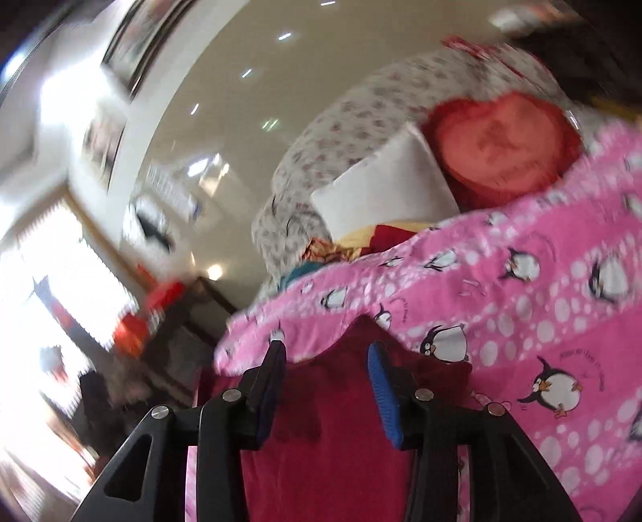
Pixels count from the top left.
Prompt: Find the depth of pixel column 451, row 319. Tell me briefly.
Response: Its depth is about 22.8 cm.

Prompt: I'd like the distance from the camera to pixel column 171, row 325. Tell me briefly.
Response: Maybe 151.0 cm.

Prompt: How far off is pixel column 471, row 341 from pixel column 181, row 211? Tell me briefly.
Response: It comes to 172.0 cm.

